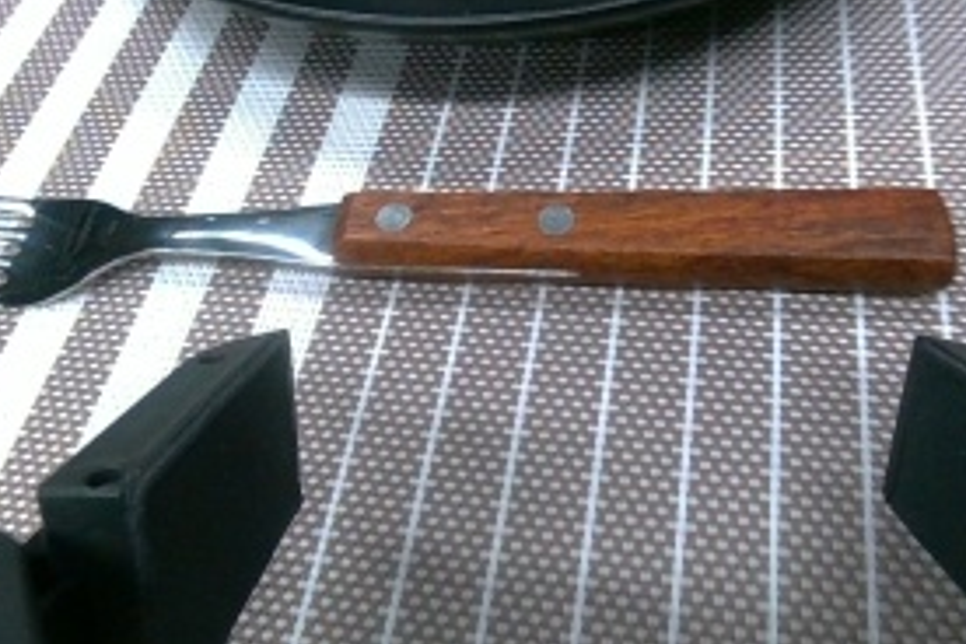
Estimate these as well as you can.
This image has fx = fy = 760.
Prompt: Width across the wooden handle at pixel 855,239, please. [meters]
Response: 0.015 meters

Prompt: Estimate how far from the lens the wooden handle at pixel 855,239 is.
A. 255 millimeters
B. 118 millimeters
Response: B

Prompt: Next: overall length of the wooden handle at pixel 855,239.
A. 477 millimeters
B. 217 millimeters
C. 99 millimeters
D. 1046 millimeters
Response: C

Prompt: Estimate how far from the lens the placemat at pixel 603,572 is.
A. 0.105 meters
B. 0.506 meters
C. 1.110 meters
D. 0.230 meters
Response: A

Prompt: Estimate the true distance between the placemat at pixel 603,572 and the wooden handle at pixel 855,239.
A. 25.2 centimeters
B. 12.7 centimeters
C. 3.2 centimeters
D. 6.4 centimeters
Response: D

